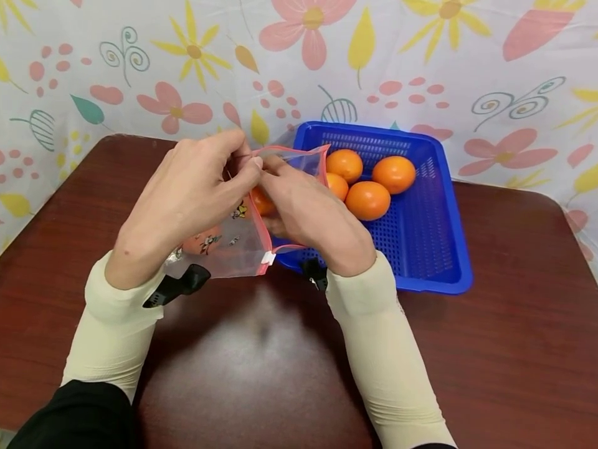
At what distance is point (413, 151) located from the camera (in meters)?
0.589

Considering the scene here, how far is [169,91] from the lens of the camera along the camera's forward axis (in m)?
0.539

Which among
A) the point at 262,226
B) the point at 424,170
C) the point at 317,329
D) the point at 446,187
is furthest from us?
the point at 424,170

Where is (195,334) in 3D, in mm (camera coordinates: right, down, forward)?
(-151, 178, 418)

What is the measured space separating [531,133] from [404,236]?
27.6cm

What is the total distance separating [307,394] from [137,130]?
0.670 metres

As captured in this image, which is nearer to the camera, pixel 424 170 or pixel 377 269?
pixel 377 269

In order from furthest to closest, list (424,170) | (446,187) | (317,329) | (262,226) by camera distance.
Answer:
1. (424,170)
2. (446,187)
3. (317,329)
4. (262,226)

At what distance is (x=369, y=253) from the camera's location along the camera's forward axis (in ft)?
0.989

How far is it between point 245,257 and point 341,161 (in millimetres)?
341

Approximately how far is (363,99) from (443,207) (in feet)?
0.808

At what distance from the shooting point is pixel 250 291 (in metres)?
0.477

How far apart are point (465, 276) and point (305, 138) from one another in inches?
14.08

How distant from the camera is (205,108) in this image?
56.5cm

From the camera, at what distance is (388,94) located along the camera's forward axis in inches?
20.41

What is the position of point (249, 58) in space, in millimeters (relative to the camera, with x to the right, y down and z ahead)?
(-79, -290, 459)

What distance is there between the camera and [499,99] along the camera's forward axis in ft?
1.580

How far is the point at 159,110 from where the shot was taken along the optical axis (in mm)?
585

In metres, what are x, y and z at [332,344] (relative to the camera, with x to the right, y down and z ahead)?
(0.049, 0.197, 0.443)

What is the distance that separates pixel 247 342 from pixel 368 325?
197 millimetres

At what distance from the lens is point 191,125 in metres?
0.612
